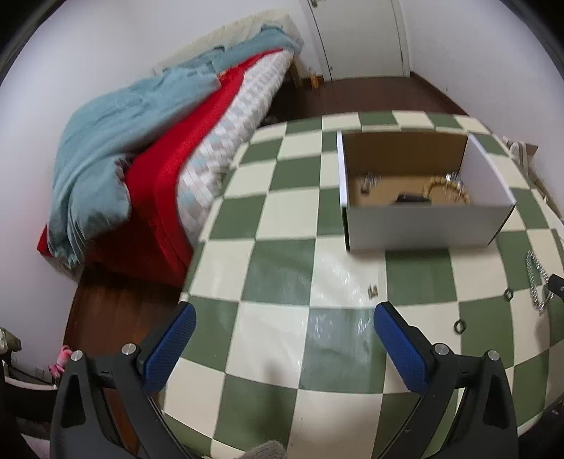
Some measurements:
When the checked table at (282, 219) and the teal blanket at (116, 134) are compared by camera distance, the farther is the teal blanket.
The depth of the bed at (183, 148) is 40.9 cm.
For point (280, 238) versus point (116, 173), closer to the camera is point (280, 238).
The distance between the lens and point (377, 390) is 13.8 cm.
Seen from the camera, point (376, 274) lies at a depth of 19.8 cm.
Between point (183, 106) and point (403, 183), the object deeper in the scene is point (183, 106).
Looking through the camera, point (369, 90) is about 142.0 cm away.
